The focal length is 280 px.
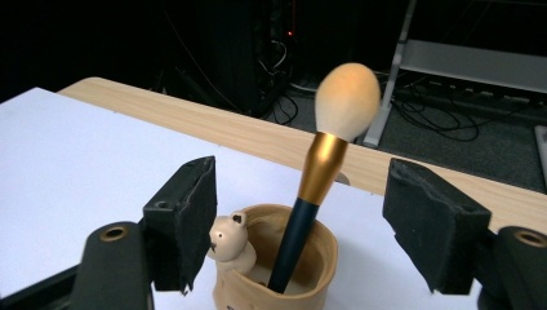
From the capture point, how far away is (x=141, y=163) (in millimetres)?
351

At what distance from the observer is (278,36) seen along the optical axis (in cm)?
155.6

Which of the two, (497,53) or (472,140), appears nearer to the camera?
(497,53)

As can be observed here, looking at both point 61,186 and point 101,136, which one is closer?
point 61,186

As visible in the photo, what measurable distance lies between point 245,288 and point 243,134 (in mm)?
267

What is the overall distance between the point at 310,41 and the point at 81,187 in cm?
139.0

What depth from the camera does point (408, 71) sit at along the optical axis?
1578 mm

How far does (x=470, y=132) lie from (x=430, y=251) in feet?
5.506

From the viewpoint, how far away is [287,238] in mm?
170

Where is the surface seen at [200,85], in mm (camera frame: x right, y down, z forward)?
(-376, -357, 1452)

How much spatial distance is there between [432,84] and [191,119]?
5.607 feet

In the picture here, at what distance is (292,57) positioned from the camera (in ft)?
5.268

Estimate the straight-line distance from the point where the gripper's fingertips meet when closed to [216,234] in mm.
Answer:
77

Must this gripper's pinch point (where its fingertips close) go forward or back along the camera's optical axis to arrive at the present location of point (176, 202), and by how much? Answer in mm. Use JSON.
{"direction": "back", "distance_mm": 41}

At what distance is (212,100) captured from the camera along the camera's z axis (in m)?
1.495

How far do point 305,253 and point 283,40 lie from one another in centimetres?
154.1

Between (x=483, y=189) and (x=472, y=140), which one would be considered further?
(x=472, y=140)

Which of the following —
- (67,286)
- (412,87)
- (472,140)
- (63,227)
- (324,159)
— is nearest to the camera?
(67,286)

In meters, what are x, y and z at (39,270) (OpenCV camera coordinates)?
(-0.212, 0.105, 0.253)

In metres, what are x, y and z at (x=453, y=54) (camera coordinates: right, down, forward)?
(0.844, -0.468, 1.304)

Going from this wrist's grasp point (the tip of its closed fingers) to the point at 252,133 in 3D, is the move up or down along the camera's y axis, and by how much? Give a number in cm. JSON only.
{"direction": "up", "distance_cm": 3.7}

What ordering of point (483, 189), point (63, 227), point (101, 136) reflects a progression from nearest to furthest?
point (63, 227) < point (483, 189) < point (101, 136)

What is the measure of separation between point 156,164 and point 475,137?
1572mm

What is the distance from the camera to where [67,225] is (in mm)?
287

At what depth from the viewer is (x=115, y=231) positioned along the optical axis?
2.68 inches

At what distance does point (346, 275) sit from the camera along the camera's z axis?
0.785ft

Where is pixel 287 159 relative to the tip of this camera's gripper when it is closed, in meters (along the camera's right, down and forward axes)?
(0.009, 0.000, 0.253)
